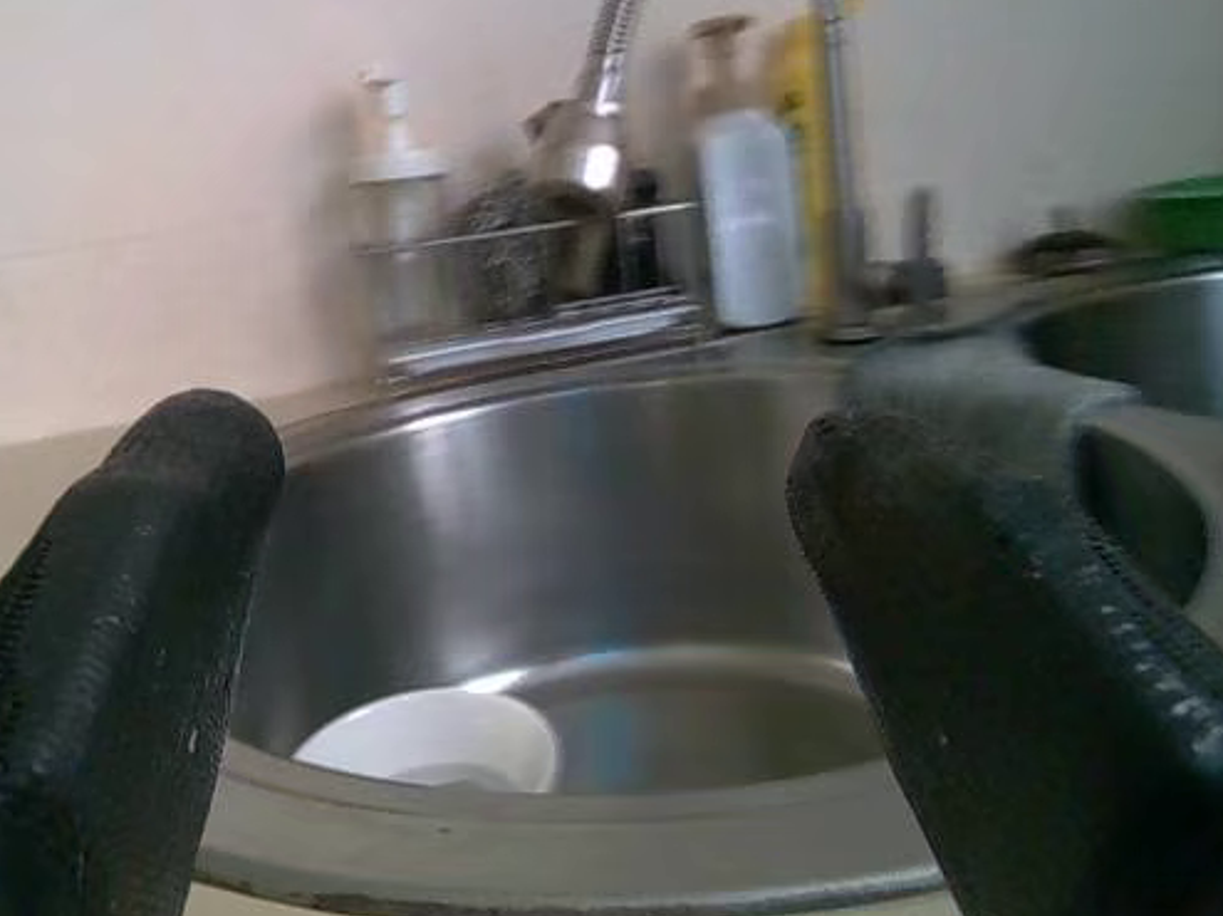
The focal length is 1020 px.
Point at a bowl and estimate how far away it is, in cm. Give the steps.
Position in the image: (432, 741)
Opposite edges: (325, 727), (559, 745)
Apparent size = √((559 − 325)² + (745 − 727)²) = 235 px
Real size ≈ 11.2 cm
Distance from the camera = focal length × real size / apparent size = 1020 × 11.2 / 235 = 48.6 cm
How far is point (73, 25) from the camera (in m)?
0.606
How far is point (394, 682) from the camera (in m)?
0.519
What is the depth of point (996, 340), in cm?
54.0
